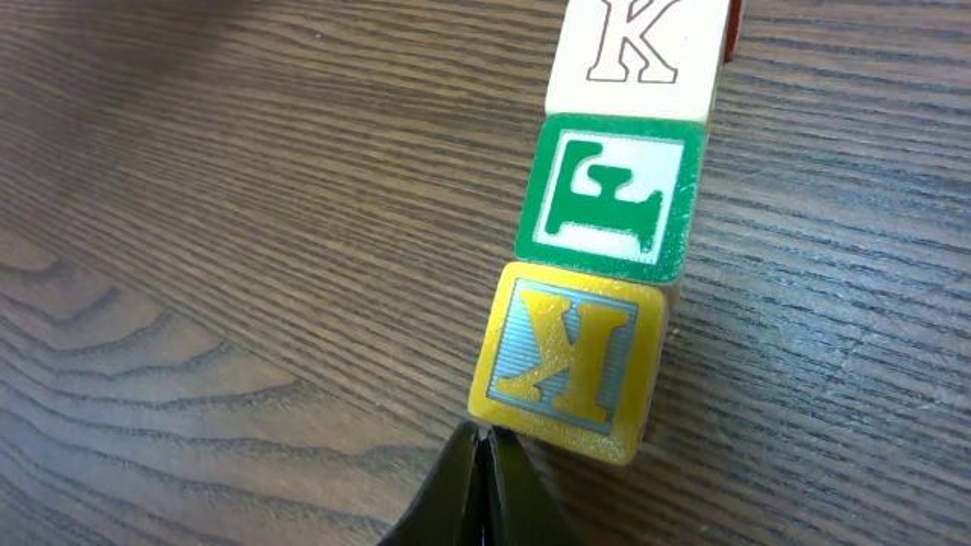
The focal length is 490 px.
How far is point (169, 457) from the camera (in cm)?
15.3
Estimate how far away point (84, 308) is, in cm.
18.3
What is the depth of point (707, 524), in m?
0.098
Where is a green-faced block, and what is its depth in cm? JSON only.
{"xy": [612, 191], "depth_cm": 8.8}
